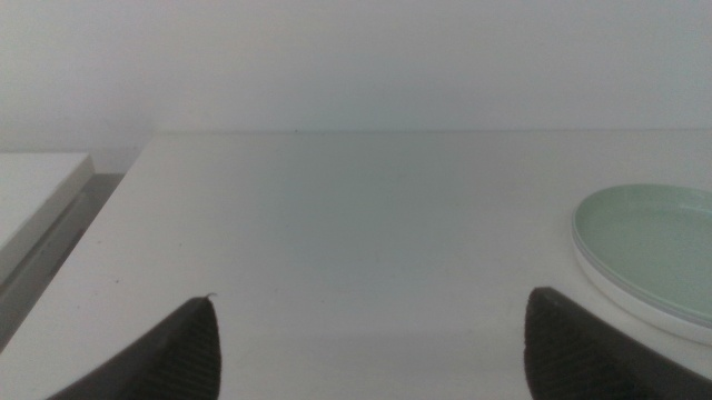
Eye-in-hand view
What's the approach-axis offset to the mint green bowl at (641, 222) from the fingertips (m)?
0.302 metres.
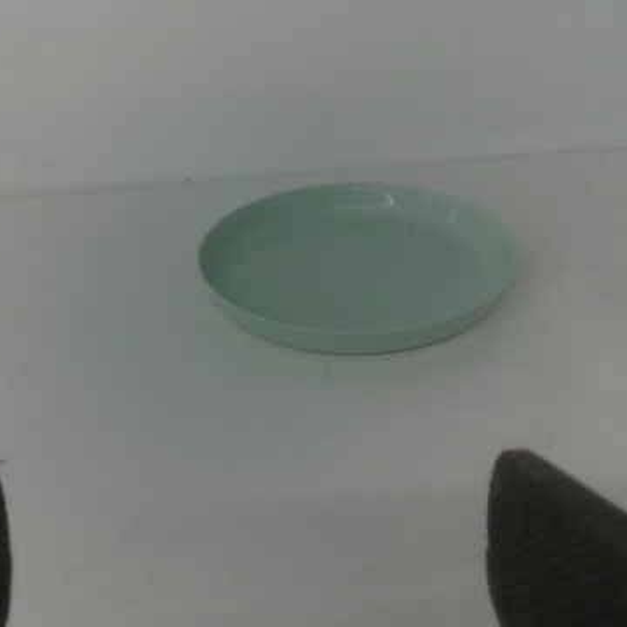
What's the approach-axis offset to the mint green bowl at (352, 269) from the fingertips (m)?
0.355 metres.
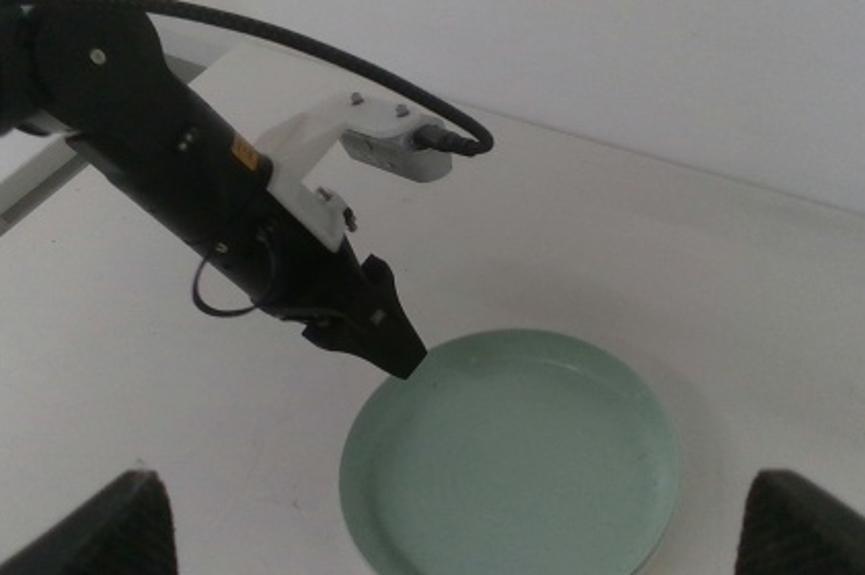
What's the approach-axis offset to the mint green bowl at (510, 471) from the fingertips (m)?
0.356 metres.
